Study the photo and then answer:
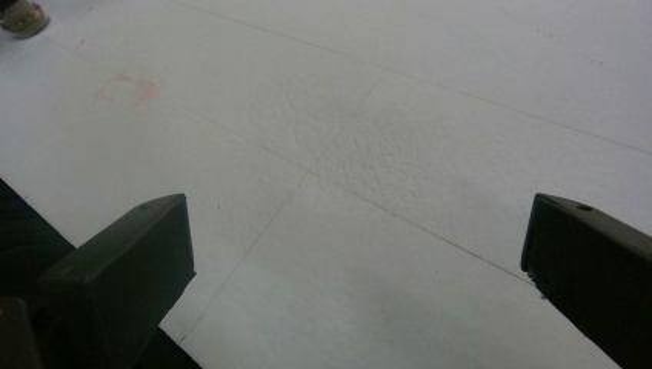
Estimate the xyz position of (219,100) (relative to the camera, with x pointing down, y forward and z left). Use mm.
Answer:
(-59, 237, 75)

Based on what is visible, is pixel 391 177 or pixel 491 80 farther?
pixel 491 80

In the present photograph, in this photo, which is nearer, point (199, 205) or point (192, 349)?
point (192, 349)

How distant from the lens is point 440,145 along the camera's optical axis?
0.194m

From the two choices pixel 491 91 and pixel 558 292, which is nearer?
pixel 558 292

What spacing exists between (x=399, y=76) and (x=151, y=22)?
23.1 centimetres

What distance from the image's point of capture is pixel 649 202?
163 millimetres

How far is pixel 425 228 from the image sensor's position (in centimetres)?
17.2

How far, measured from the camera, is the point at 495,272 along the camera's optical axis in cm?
15.7

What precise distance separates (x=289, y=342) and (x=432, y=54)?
0.656 ft

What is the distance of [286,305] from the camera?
163 mm

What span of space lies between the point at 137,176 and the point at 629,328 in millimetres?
236

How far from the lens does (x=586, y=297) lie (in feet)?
0.229

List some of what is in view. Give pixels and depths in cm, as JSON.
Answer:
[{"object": "faint red square", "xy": [123, 86], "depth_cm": 26.0}]

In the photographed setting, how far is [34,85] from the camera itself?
27.8 cm

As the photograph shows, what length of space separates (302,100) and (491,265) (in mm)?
150

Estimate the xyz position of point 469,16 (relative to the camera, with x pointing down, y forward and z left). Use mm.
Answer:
(-123, 243, -105)

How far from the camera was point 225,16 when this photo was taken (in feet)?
0.940
